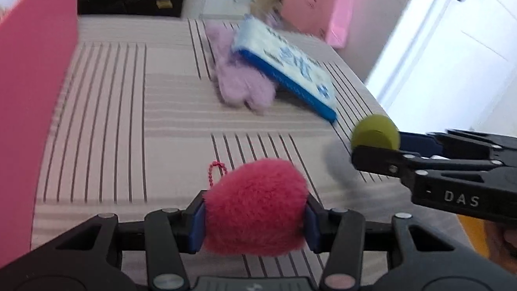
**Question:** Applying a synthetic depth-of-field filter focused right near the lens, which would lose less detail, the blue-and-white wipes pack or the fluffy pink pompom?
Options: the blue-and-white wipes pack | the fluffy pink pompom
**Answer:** the fluffy pink pompom

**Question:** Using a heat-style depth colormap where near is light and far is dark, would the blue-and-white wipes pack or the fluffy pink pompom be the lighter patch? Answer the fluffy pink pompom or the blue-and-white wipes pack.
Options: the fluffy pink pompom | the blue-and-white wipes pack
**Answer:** the fluffy pink pompom

